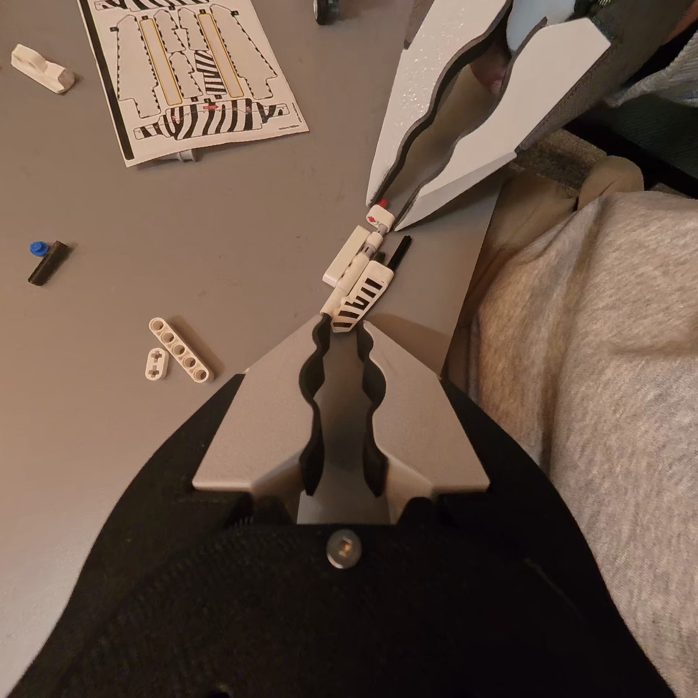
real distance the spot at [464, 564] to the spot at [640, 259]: 19 centimetres
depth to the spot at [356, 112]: 19 centimetres
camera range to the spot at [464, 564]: 5 centimetres
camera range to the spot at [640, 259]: 16 centimetres
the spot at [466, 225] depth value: 18 centimetres
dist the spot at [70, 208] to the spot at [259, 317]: 12 centimetres
